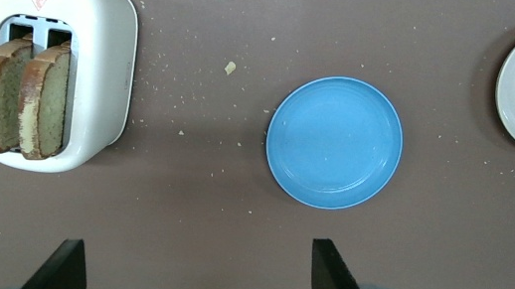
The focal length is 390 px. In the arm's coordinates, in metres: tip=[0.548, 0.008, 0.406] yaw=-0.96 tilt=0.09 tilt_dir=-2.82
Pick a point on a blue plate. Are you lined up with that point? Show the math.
Blue plate: at (334, 142)
Going straight down, the gripper lands at: (224, 96)
Gap right in the picture ~ 0.164 m
Gap up in the picture ~ -0.071 m
Picture right, in the arm's axes = (cos(yaw), sin(yaw)) = (cos(-0.96), sin(-0.96)) = (0.574, -0.819)
Picture up, in the arm's axes = (-sin(yaw), cos(yaw)) = (0.819, 0.574)
Move = gap right * picture right + gap up * picture up = 0.164 * (0.574, -0.819) + (-0.071) * (0.819, 0.574) = (0.036, -0.175) m
Target = tip + move = (0.548, 0.008) + (0.036, -0.175) = (0.584, -0.167) m
Length of the move = sqrt(0.036**2 + (-0.175)**2) = 0.179 m
Lined up (within 0.02 m)? 0.179 >= 0.02, so no
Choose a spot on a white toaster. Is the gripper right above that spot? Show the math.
White toaster: at (106, 48)
Going straight down, the gripper lands at: (224, 96)
Gap right in the picture ~ -0.124 m
Gap up in the picture ~ 0.078 m
Picture right, in the arm's axes = (cos(yaw), sin(yaw)) = (cos(-0.96), sin(-0.96)) = (0.574, -0.819)
Picture up, in the arm's axes = (-sin(yaw), cos(yaw)) = (0.819, 0.574)
Move = gap right * picture right + gap up * picture up = -0.124 * (0.574, -0.819) + 0.078 * (0.819, 0.574) = (-0.007, 0.146) m
Target = tip + move = (0.548, 0.008) + (-0.007, 0.146) = (0.541, 0.154) m
Length of the move = sqrt((-0.007)**2 + 0.146**2) = 0.146 m
Lined up (within 0.02 m)? 0.146 >= 0.02, so no
